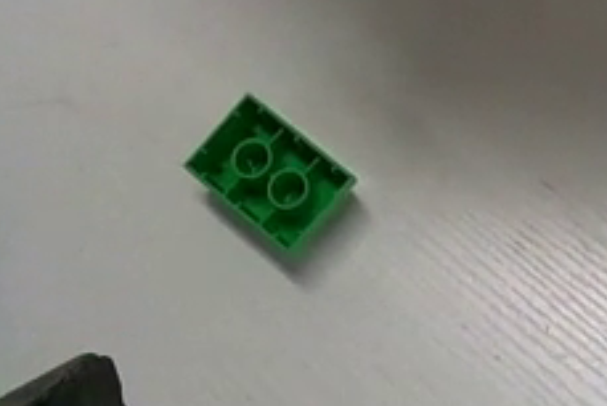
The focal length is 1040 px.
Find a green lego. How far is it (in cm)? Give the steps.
Pixel: (279, 184)
Edges: (217, 127), (325, 222)
Span in the image = sqrt((325 - 217)^2 + (222 - 127)^2) = 144 px
Actual span: about 4.6 cm
Distance = focal length * actual span / span in the image = 1040 * 4.6 / 144 = 33.2 cm
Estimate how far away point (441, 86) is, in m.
0.344
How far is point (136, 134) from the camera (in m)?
0.359
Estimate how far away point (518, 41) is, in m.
0.344
